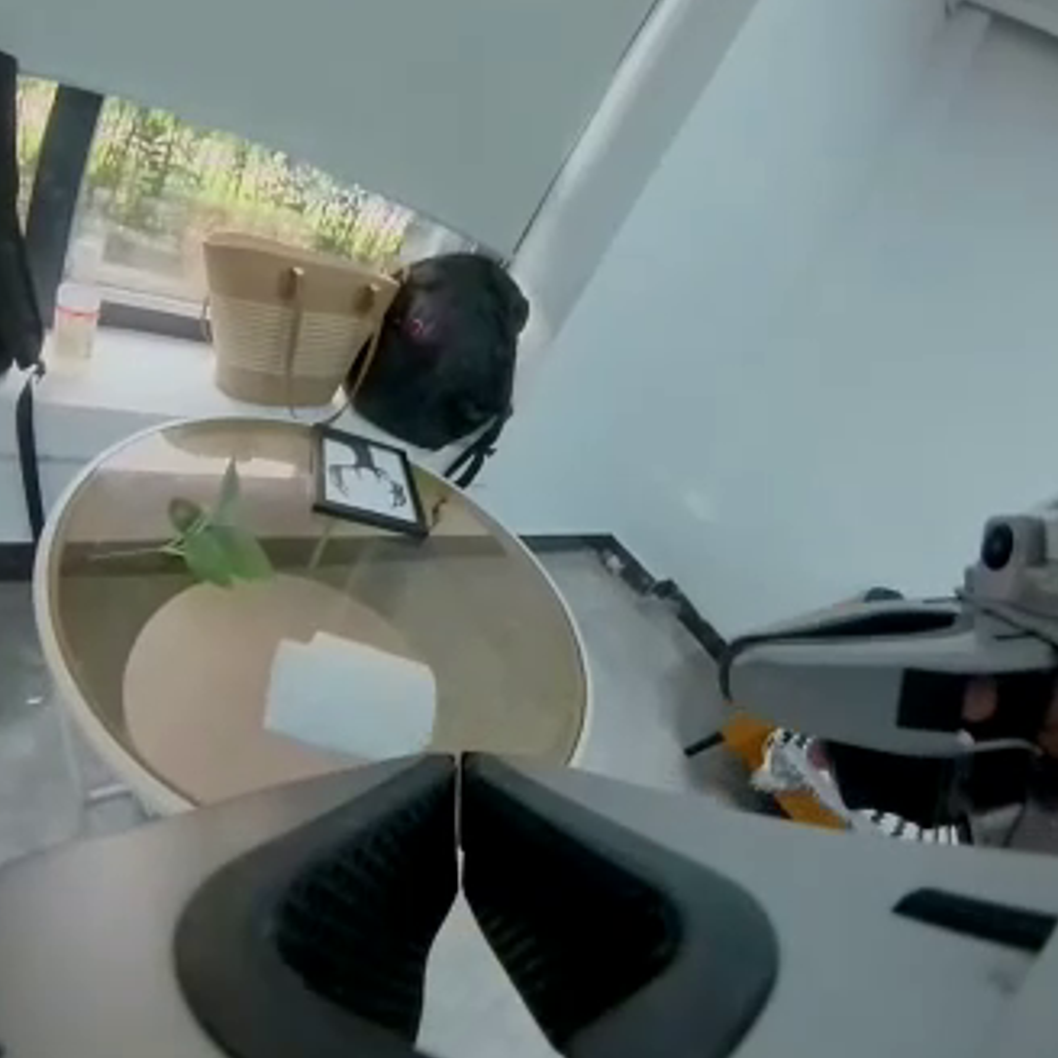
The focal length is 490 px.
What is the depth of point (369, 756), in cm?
36.5
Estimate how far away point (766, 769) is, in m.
1.035
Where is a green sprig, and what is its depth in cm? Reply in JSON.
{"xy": [211, 543], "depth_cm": 43.6}
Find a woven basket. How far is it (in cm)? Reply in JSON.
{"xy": [288, 311], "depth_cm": 78.9}
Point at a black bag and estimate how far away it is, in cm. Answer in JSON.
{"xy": [443, 343], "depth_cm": 88.3}
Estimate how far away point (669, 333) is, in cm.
133.5
